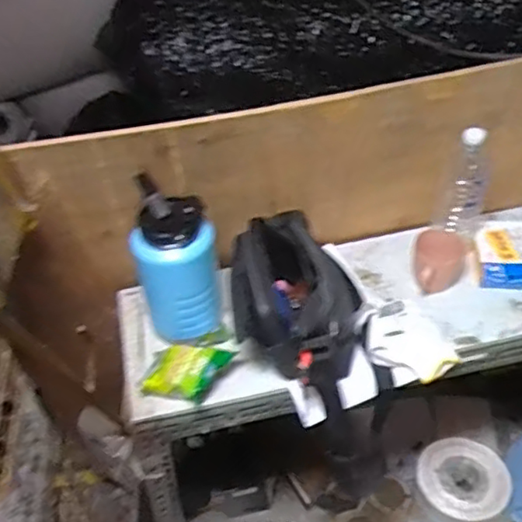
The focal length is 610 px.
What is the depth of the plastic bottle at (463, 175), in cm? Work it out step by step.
Opposite edges: (485, 129), (452, 232)
Actual size ≈ 18.7 cm
Size in pixels = √((485 − 452)² + (232 − 129)²) = 108 px
Depth = focal length × actual size / size in pixels = 610 × 18.7 / 108 = 105.6 cm
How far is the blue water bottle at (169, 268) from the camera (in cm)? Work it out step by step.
Opposite edges: (147, 173), (162, 339)
Actual size ≈ 26.5 cm
Size in pixels = √((162 − 147)² + (339 − 173)²) = 167 px
Depth = focal length × actual size / size in pixels = 610 × 26.5 / 167 = 96.8 cm
